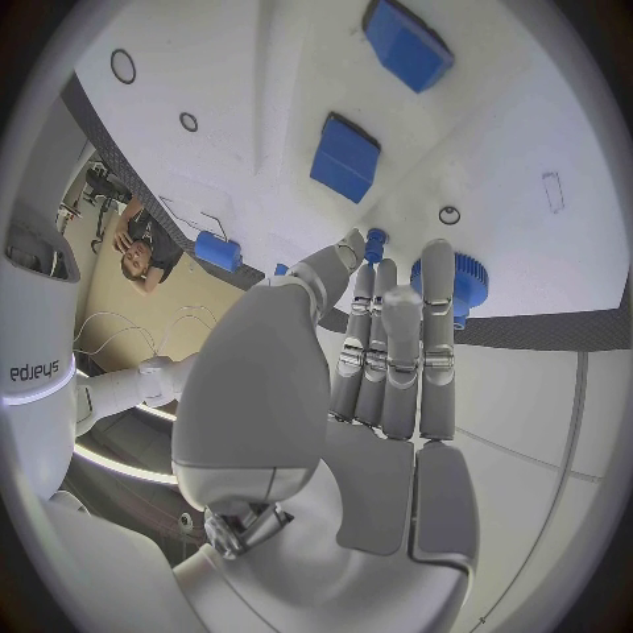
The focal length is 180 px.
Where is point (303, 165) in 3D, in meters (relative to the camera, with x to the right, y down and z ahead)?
(-0.008, -0.059, 0.075)

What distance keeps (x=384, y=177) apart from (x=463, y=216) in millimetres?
47

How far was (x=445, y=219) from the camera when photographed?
3.03 inches

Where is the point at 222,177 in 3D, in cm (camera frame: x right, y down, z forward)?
(-7.2, -8.4, 10.6)

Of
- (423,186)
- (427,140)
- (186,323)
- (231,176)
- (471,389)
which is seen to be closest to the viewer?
(427,140)

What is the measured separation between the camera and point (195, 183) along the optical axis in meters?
0.116

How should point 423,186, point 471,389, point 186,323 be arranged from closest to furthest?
point 423,186 → point 471,389 → point 186,323

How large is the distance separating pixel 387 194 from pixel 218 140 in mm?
95

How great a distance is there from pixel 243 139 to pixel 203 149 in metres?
0.039

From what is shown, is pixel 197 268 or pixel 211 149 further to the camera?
pixel 197 268

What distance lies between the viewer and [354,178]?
0.055 metres

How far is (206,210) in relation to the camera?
0.123m

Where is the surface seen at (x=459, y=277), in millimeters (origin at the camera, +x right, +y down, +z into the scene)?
(91, -21, 95)

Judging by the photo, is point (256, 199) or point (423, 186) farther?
point (256, 199)

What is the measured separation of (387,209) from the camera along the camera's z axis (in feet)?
0.296

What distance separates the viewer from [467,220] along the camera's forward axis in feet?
0.229

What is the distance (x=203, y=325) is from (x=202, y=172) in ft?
7.094

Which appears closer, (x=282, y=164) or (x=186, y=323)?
(x=282, y=164)

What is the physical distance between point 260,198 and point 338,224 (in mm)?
62

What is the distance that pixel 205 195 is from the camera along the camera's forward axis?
0.120 metres

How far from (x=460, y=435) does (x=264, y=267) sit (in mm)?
989

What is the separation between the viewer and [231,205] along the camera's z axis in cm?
13.6

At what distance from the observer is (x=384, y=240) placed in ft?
0.362
